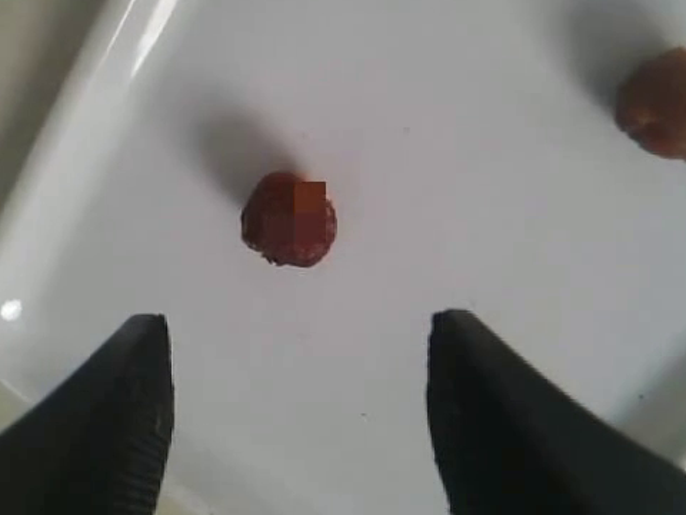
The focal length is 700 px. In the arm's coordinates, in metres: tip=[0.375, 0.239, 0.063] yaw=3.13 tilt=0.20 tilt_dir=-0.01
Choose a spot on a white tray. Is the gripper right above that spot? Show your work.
White tray: at (415, 27)
Where the gripper would land: (352, 197)
Offset right in the image ≈ 0.012 m
Offset up in the image ≈ 0.046 m
Image right, in the arm's axes = (cos(yaw), sin(yaw)) = (cos(3.13), sin(3.13)) = (-1.000, 0.012)
Image up, in the arm's axes = (-sin(yaw), cos(yaw)) = (-0.012, -1.000)
Move = offset right · image right + offset up · image up = 0.012 · (-1.000, 0.012) + 0.046 · (-0.012, -1.000) = (-0.013, -0.046) m
Goal = tip + move = (0.375, 0.239) + (-0.013, -0.046) = (0.362, 0.193) m
Length of the move = √((-0.013)² + (-0.046)²) = 0.048 m
Lined up (within 0.02 m)? 0.048 ≥ 0.02, so no
